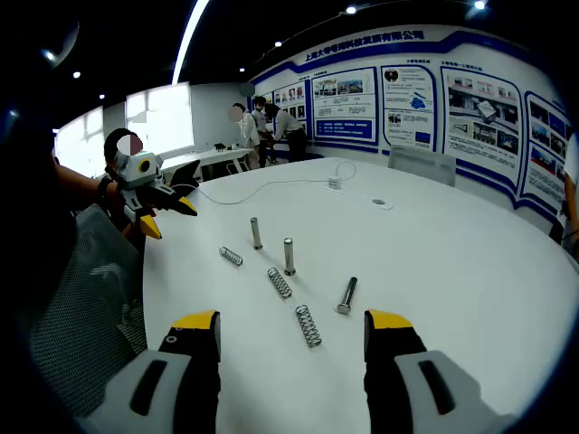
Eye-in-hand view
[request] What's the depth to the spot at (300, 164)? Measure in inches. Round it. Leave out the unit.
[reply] 42
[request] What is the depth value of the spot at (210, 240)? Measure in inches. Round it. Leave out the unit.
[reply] 14
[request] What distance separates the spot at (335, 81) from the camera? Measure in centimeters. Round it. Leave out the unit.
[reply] 216
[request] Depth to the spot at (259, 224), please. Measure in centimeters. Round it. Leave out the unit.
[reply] 42
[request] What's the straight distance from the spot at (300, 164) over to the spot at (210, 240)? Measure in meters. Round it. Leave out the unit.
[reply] 0.82
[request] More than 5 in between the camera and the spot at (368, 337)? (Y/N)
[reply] N
